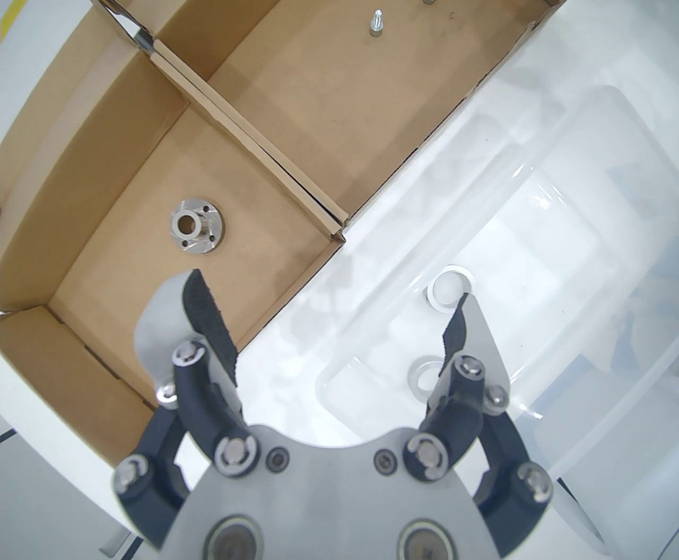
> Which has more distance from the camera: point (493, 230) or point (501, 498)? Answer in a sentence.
Out of point (501, 498) and point (493, 230), the one further from the camera is point (493, 230).
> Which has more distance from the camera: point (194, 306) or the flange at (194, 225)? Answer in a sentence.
Out of the flange at (194, 225) and point (194, 306), the one further from the camera is the flange at (194, 225).
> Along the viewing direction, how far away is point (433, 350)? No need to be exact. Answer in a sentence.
From where the picture was taken, point (433, 350) is about 26 cm away.
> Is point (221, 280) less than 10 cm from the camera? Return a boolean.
false
